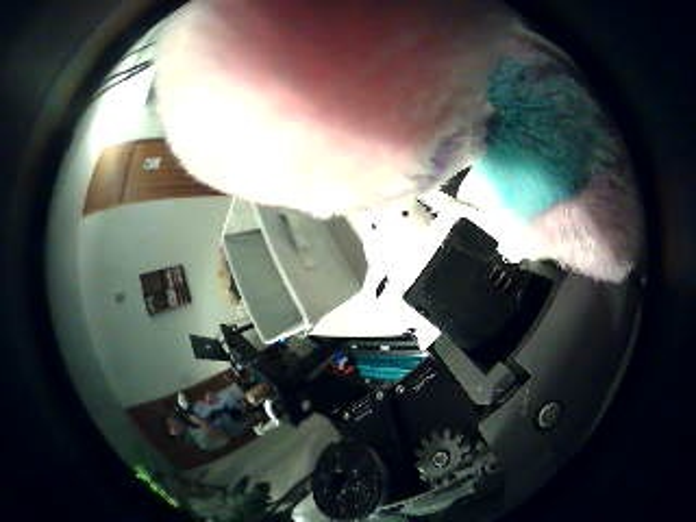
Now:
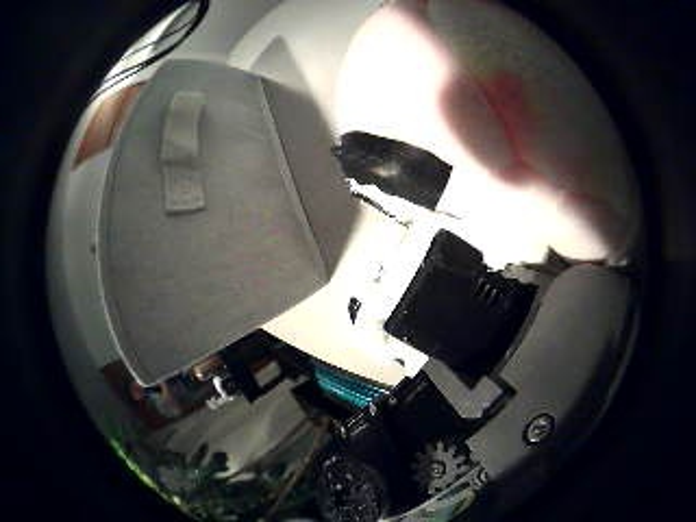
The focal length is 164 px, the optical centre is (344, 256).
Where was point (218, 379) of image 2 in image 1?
[269, 402]
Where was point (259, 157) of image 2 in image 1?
[324, 241]
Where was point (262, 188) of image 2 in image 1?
[330, 254]
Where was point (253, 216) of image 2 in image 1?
[331, 265]
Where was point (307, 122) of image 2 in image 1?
[340, 222]
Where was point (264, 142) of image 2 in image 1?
[323, 233]
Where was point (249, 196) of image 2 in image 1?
[327, 258]
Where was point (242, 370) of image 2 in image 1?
[289, 393]
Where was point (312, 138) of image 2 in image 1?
[344, 230]
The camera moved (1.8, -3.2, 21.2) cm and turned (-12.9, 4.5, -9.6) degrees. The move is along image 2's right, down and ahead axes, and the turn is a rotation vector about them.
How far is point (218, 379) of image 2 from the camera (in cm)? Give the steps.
Same point in image 1: (269, 402)
Lens distortion: too large to triangulate
Estimated depth ≈ 48.5 cm
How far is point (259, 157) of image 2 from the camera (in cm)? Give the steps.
Same point in image 1: (324, 241)
Lens distortion: too large to triangulate
Estimated depth ≈ 12.1 cm
